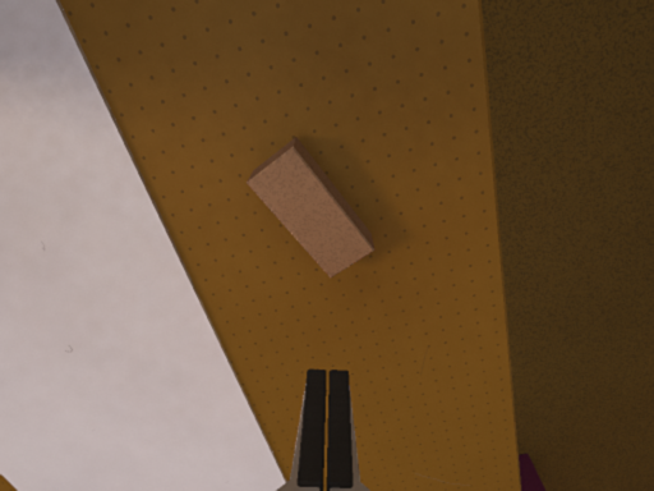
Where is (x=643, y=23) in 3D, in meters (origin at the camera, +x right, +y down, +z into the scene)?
(0.763, -0.535, 0.929)

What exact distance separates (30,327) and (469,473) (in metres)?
0.324

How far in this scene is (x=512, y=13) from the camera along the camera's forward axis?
920 millimetres

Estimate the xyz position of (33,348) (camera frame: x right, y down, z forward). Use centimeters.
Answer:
(-18.2, 6.4, 23.9)

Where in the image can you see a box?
(312,209)

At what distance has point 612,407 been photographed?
1555 mm

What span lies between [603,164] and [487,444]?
3.644ft

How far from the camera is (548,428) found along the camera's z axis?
1.618 metres

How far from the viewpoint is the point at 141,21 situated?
0.159 m

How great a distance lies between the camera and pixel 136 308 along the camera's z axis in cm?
22.4

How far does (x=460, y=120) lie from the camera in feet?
0.579

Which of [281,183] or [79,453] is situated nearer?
[281,183]

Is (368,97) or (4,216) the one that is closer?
(368,97)

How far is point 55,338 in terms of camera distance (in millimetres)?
235

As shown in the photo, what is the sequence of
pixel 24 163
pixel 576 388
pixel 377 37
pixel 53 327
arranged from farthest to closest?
pixel 576 388 → pixel 53 327 → pixel 24 163 → pixel 377 37

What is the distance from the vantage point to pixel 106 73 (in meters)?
0.168

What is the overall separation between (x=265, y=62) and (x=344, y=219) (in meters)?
0.076

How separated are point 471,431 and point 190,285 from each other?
0.725ft
